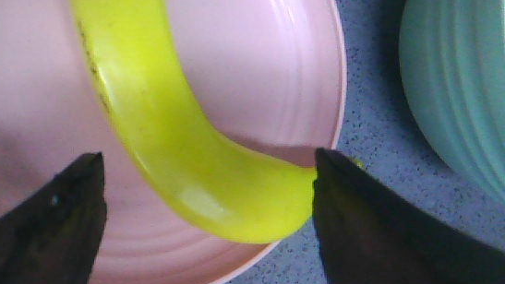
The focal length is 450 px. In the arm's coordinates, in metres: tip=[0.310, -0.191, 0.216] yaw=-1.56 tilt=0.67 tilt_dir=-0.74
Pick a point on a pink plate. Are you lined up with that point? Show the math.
Pink plate: pixel (7, 111)
Spot straight below the gripper: (102, 170)
Error right in the image: about -0.039 m
Error up in the image: about 0.023 m
Image right, in the arm's axes = (cos(yaw), sin(yaw)) = (cos(-1.56), sin(-1.56)) = (0.011, -1.000)
Image up, in the arm's axes = (-sin(yaw), cos(yaw)) = (1.000, 0.011)
Move = error right * image right + error up * image up = -0.039 * (0.011, -1.000) + 0.023 * (1.000, 0.011) = (0.023, 0.039) m
Goal = tip + move = (0.310, -0.191) + (0.023, 0.039) = (0.333, -0.152) m
Distance to move = sqrt(0.023^2 + 0.039^2) = 0.045 m
Lined up (within 0.02 m)? 0.045 >= 0.02, so no
